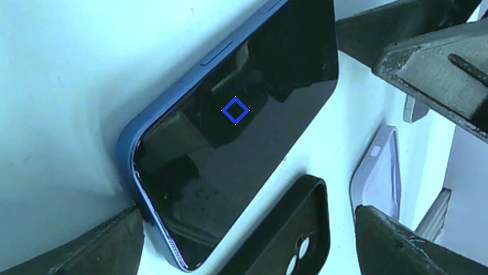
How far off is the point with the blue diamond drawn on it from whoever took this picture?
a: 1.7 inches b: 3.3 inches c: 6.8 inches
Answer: c: 6.8 inches
